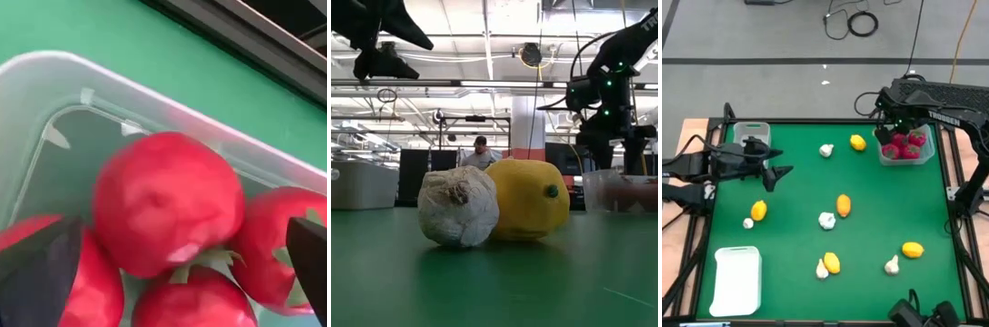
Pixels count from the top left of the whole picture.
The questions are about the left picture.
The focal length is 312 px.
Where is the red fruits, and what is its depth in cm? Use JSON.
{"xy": [166, 206], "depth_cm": 11.8}
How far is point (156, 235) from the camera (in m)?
0.118
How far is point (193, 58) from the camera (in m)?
0.179
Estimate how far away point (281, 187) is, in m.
0.164
